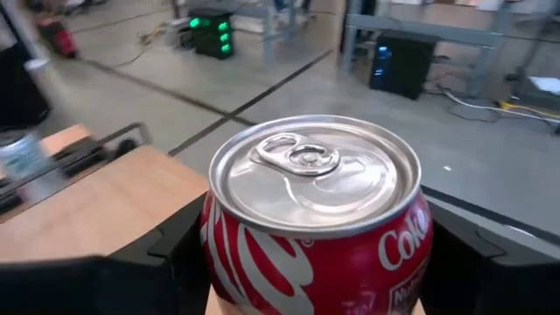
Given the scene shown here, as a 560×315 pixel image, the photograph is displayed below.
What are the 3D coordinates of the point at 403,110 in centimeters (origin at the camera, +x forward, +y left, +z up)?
(230.2, -101.3, 37.2)

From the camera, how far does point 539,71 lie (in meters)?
2.480

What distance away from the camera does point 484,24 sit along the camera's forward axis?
7.486 feet

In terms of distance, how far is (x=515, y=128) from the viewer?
6.770 feet

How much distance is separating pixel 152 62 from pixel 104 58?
23.66 inches

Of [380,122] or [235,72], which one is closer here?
[380,122]

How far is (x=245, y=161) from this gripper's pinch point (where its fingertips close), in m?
0.041

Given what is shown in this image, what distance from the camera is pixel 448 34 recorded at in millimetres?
2263

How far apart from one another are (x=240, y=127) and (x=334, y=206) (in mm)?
2110

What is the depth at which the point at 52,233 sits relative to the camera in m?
0.276

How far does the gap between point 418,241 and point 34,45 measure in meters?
4.211

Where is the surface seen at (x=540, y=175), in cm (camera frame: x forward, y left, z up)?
(168.2, -156.0, -11.4)

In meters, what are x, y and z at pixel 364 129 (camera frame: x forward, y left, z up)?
(0.086, -0.026, 0.008)

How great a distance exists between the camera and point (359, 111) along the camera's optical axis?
90.83 inches

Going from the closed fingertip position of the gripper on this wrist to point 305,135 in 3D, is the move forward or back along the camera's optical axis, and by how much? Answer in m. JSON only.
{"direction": "back", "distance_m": 0.023}

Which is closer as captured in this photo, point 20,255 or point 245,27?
point 20,255

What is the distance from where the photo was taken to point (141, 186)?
0.322 metres

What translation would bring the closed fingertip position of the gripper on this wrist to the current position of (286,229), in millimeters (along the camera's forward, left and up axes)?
(-50, 9, 3)

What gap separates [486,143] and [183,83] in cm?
258.0

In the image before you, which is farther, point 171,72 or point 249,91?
point 171,72

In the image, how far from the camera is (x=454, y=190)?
1.613 m

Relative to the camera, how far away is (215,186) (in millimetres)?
72

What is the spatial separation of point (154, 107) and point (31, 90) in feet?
3.095

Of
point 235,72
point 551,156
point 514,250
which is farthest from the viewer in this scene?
point 235,72

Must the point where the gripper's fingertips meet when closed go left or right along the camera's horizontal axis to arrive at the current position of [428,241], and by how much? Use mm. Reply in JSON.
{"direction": "right", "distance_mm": 28}

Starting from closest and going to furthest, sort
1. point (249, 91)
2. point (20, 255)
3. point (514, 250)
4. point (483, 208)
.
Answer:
1. point (514, 250)
2. point (20, 255)
3. point (483, 208)
4. point (249, 91)

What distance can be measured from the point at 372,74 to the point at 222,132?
1443 mm
